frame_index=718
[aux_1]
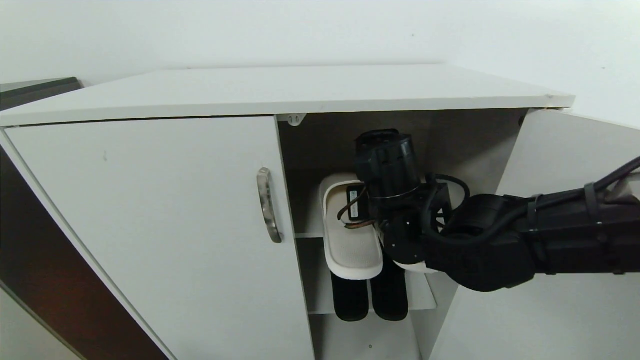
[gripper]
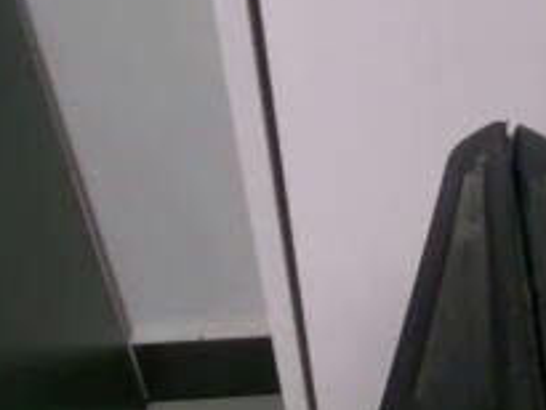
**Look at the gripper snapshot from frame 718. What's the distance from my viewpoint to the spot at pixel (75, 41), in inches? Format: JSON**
{"result_in": 24.3}

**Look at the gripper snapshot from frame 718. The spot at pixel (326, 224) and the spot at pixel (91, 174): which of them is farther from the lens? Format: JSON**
{"result": "spot at pixel (91, 174)"}

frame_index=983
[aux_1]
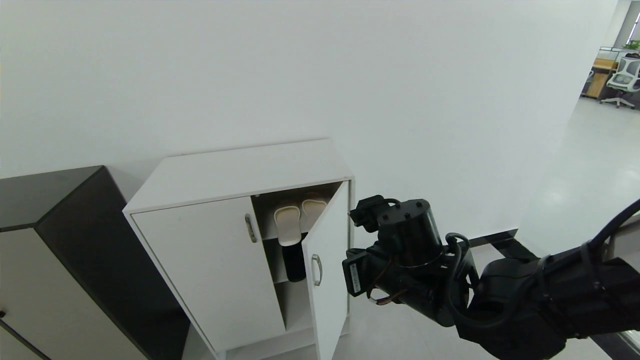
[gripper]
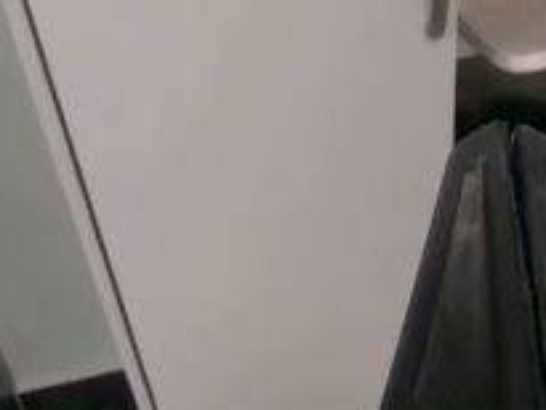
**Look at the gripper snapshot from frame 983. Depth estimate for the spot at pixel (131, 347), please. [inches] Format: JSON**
{"result_in": 30.4}

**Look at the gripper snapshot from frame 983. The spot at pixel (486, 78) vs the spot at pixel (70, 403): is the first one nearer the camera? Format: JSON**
{"result": true}

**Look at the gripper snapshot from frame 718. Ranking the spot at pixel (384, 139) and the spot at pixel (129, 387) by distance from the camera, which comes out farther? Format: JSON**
{"result": "spot at pixel (129, 387)"}

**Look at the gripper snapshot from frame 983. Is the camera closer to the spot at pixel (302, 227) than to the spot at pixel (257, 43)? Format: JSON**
{"result": false}

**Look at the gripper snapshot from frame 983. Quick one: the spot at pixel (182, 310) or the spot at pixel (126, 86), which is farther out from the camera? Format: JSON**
{"result": "spot at pixel (182, 310)"}

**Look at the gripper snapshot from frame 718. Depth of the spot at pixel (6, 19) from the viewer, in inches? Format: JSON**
{"result_in": 22.8}

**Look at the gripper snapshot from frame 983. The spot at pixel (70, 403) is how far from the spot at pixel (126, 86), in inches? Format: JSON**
{"result_in": 24.8}

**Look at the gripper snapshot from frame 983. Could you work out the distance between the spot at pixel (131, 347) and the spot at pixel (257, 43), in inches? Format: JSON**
{"result_in": 11.9}

